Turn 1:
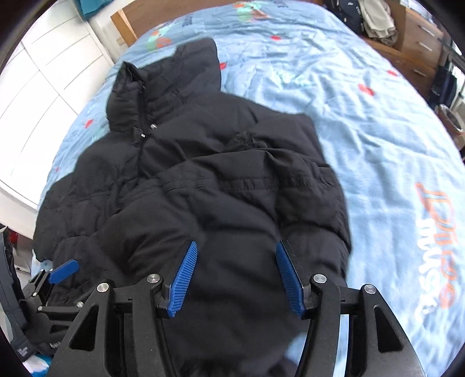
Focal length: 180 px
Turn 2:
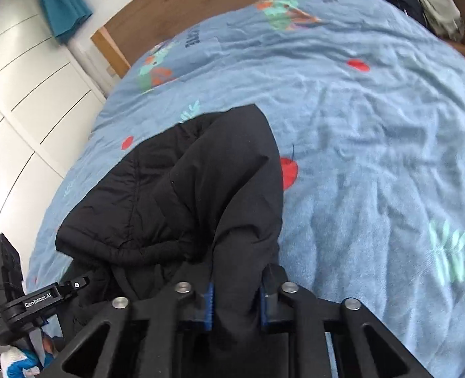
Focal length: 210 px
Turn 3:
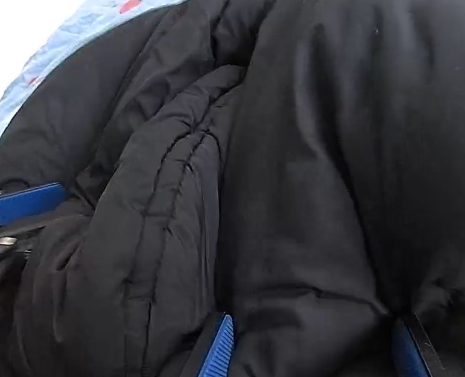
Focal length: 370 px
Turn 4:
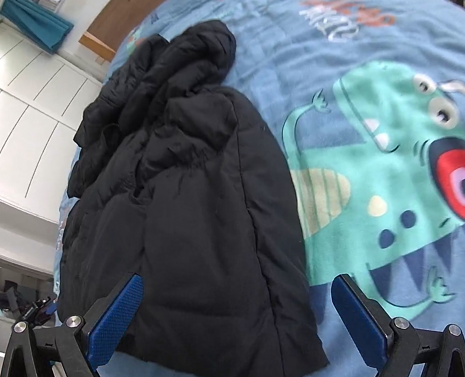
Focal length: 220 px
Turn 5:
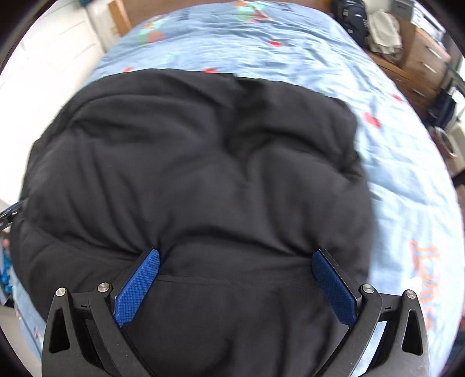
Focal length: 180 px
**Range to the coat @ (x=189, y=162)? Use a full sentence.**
The coat @ (x=189, y=162) is at a depth of 115 millimetres.

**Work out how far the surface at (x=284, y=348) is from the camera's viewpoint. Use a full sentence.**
Judging by eye, the surface at (x=284, y=348) is 79 millimetres from the camera.

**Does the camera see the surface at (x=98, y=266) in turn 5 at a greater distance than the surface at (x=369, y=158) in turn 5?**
No

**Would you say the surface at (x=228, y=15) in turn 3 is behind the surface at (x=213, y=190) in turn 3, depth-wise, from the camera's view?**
Yes

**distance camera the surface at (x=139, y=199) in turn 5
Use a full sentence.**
From where the picture was taken, the surface at (x=139, y=199) in turn 5 is about 104 millimetres away.

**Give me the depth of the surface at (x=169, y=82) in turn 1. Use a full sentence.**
From the lens, the surface at (x=169, y=82) in turn 1 is about 245 millimetres away.

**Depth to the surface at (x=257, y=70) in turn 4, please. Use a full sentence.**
Seen from the camera, the surface at (x=257, y=70) in turn 4 lies at a depth of 256 millimetres.

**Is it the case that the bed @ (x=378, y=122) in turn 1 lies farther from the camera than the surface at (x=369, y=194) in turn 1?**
Yes

